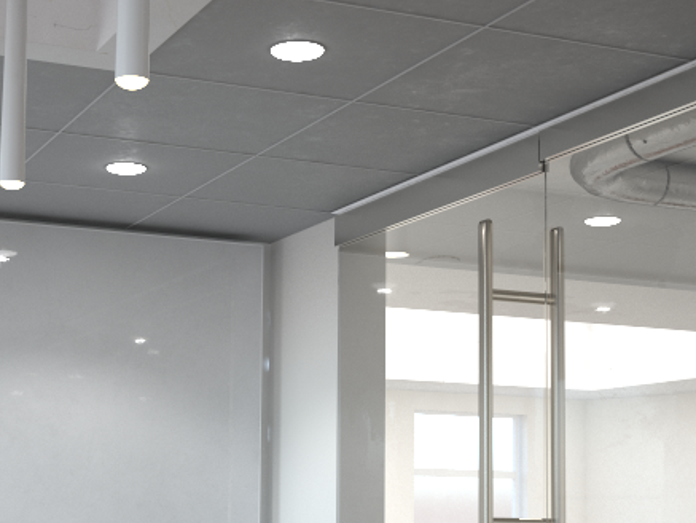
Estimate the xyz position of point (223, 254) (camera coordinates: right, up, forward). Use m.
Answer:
(-0.77, 0.05, 8.78)

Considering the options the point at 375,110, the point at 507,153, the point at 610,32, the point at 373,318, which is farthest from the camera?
the point at 373,318

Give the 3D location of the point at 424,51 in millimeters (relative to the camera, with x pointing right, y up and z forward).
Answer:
(280, 784, 5499)

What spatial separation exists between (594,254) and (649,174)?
0.44 meters

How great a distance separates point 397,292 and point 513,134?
4.19 feet

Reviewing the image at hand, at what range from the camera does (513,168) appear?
6695mm

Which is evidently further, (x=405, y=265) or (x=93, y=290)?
(x=93, y=290)

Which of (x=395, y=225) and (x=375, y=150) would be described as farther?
(x=395, y=225)

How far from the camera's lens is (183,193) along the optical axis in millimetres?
7779

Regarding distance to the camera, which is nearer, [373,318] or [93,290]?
[373,318]

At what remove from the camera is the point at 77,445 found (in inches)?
321

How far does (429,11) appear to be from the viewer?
16.7 ft

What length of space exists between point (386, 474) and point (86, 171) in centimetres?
224

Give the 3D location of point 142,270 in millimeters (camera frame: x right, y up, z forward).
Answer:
(-1242, -49, 8512)

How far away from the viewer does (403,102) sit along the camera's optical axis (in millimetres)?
6148

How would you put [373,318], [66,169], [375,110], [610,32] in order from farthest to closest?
[373,318]
[66,169]
[375,110]
[610,32]

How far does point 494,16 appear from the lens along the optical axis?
5144 millimetres

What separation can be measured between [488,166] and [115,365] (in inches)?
107

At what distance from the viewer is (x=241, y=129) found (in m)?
6.53

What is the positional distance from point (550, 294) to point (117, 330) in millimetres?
3019

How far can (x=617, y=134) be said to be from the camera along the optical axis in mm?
6091

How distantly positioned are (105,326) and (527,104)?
324cm

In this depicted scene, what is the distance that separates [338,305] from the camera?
8184mm
